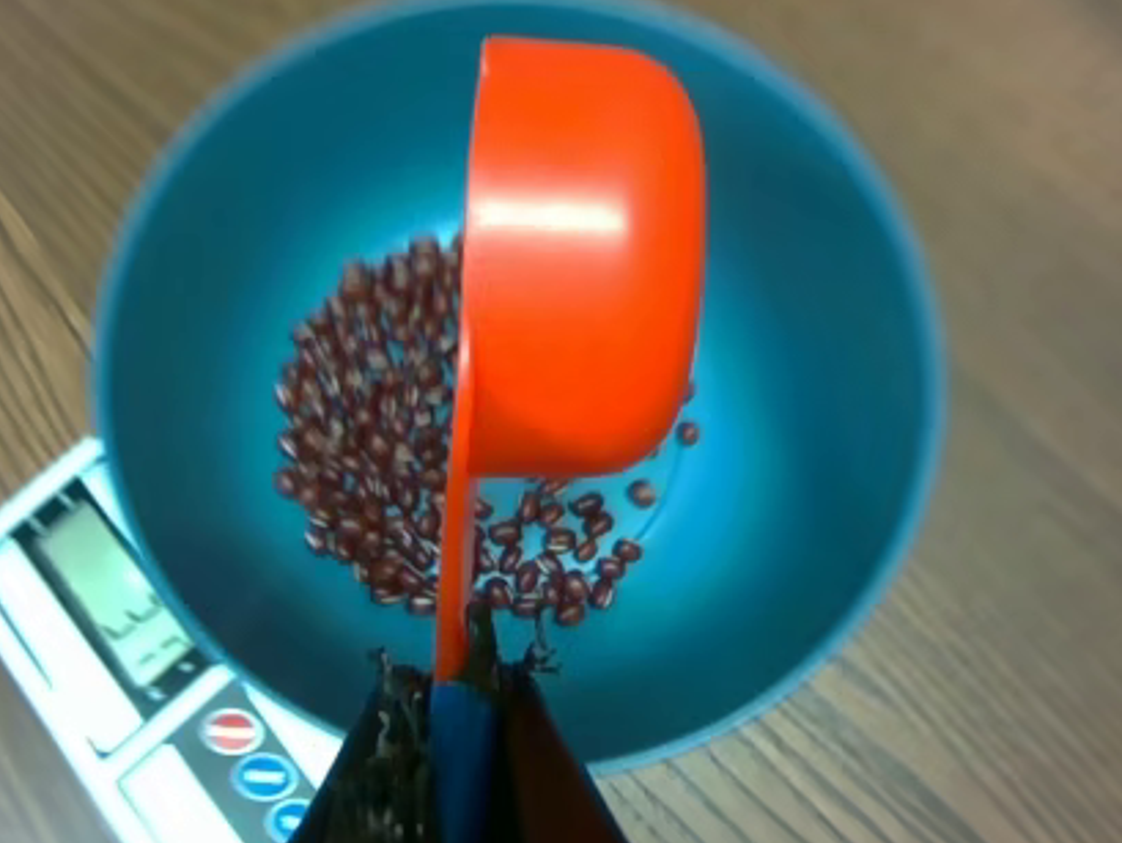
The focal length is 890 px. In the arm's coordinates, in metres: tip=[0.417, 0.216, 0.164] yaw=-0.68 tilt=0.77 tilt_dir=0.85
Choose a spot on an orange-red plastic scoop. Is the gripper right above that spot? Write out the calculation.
Orange-red plastic scoop: pixel (585, 157)
Going straight down, the gripper lands at: (459, 711)
Offset right in the picture ≈ 0.010 m
Offset up in the picture ≈ 0.061 m
Picture right, in the arm's axes = (cos(yaw), sin(yaw)) = (cos(-0.68), sin(-0.68)) = (0.778, -0.629)
Picture up, in the arm's axes = (-sin(yaw), cos(yaw)) = (0.629, 0.778)
Move = offset right × picture right + offset up × picture up = 0.010 × (0.778, -0.629) + 0.061 × (0.629, 0.778) = (0.046, 0.041) m
New position = tip + move = (0.417, 0.216) + (0.046, 0.041) = (0.463, 0.257) m
Length of the move = √(0.046² + 0.041²) = 0.062 m
Lined up (within 0.02 m)? 0.062 ≥ 0.02, so no
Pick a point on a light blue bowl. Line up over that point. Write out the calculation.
Light blue bowl: pixel (311, 171)
Going straight down, the gripper lands at: (459, 711)
Offset right in the picture ≈ -0.041 m
Offset up in the picture ≈ 0.127 m
Picture right, in the arm's axes = (cos(yaw), sin(yaw)) = (cos(-0.68), sin(-0.68)) = (0.778, -0.629)
Picture up, in the arm's axes = (-sin(yaw), cos(yaw)) = (0.629, 0.778)
Move = offset right × picture right + offset up × picture up = -0.041 × (0.778, -0.629) + 0.127 × (0.629, 0.778) = (0.048, 0.125) m
New position = tip + move = (0.417, 0.216) + (0.048, 0.125) = (0.465, 0.341) m
Length of the move = √(0.048² + 0.125²) = 0.134 m
Lined up already (within 0.02 m)? 0.134 ≥ 0.02, so no
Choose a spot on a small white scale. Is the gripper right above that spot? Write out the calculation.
Small white scale: pixel (201, 764)
Going straight down, the gripper lands at: (459, 711)
Offset right in the picture ≈ -0.067 m
Offset up in the picture ≈ -0.014 m
Picture right, in the arm's axes = (cos(yaw), sin(yaw)) = (cos(-0.68), sin(-0.68)) = (0.778, -0.629)
Picture up, in the arm's axes = (-sin(yaw), cos(yaw)) = (0.629, 0.778)
Move = offset right × picture right + offset up × picture up = -0.067 × (0.778, -0.629) + (-0.014) × (0.629, 0.778) = (-0.061, 0.031) m
New position = tip + move = (0.417, 0.216) + (-0.061, 0.031) = (0.356, 0.247) m
Length of the move = √((-0.061)² + 0.031²) = 0.068 m
Lined up (within 0.02 m)? 0.068 ≥ 0.02, so no
